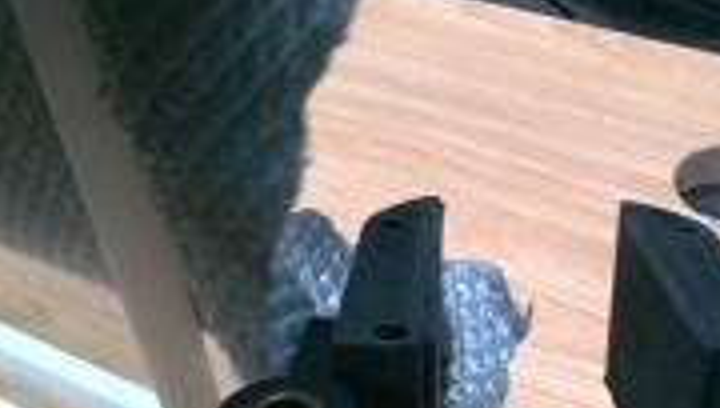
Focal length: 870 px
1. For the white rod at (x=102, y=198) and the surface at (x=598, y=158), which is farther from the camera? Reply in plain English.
I'd go with the surface at (x=598, y=158).
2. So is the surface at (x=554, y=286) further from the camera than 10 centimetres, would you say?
Yes.
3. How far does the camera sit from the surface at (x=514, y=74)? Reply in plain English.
Close to 35.0 centimetres.
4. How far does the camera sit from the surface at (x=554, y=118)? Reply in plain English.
Approximately 32.4 centimetres.
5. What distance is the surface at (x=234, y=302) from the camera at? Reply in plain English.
The surface at (x=234, y=302) sits about 9.3 centimetres away.
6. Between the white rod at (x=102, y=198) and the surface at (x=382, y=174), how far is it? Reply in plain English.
Estimated: 22.7 centimetres.
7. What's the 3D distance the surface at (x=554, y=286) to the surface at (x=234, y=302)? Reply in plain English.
17.8 centimetres
